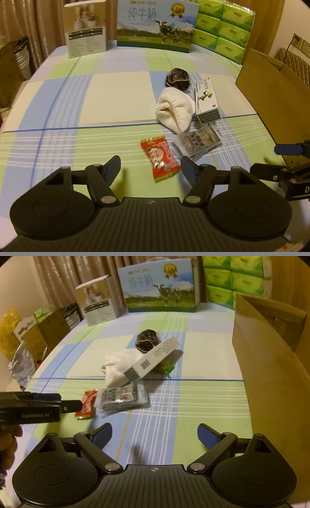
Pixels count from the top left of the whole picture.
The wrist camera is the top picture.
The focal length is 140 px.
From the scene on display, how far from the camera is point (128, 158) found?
0.658 ft

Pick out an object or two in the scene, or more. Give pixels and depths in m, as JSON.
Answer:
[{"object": "red snack packet", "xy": [160, 158], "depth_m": 0.190}, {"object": "milk carton case", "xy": [157, 25], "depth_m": 0.405}, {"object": "tall printed box", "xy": [86, 29], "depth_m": 0.336}, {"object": "white-and-green carton", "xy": [206, 101], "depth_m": 0.234}, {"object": "checked tablecloth", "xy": [116, 101], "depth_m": 0.275}, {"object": "white knitted cloth", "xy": [174, 110], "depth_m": 0.220}]

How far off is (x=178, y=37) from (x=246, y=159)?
0.433 m

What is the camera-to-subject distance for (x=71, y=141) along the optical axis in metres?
0.206

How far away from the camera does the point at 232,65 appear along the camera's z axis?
18.91 inches

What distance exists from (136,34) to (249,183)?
1.680 ft

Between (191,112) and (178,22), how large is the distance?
35.9 centimetres

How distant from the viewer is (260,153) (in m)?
0.225

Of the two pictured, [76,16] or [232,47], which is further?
[232,47]

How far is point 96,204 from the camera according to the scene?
0.190 ft

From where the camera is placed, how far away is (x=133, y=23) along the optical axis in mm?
398

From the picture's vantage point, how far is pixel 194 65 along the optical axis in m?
0.417

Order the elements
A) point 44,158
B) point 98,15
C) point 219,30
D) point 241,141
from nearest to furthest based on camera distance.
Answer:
point 44,158 → point 241,141 → point 98,15 → point 219,30

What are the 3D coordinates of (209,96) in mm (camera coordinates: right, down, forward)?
(103, -49, 242)

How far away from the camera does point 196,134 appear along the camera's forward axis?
213 millimetres

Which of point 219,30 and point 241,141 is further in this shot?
point 219,30

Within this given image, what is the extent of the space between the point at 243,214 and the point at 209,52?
636mm

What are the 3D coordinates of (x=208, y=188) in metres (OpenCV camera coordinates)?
(0.032, 0.036, 0.070)
